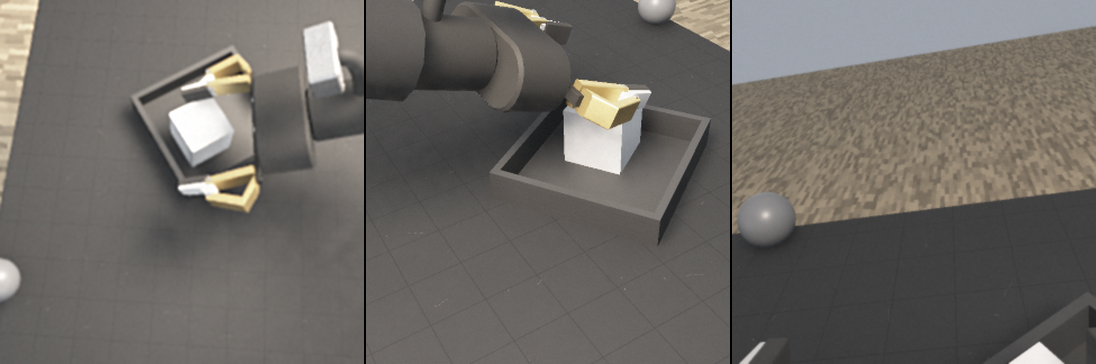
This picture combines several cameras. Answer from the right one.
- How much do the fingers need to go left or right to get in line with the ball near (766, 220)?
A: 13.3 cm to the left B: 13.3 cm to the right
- A
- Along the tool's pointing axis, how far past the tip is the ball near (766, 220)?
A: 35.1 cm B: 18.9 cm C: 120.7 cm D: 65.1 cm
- B
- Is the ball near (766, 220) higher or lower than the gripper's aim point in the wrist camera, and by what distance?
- 1.1 cm up
